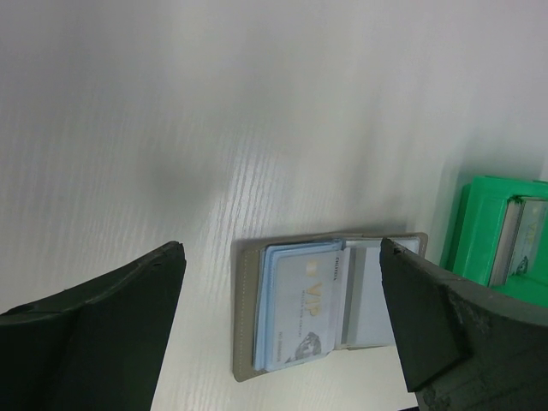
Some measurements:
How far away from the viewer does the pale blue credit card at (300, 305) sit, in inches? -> Roughly 9.6 in.
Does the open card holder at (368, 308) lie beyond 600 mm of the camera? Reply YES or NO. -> NO
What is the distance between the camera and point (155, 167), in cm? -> About 19.0 cm.
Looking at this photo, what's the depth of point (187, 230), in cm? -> Roughly 20.6 cm from the viewpoint.
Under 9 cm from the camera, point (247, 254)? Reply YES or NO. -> NO
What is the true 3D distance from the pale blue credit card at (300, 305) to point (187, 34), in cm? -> Best guess: 18.9 cm.
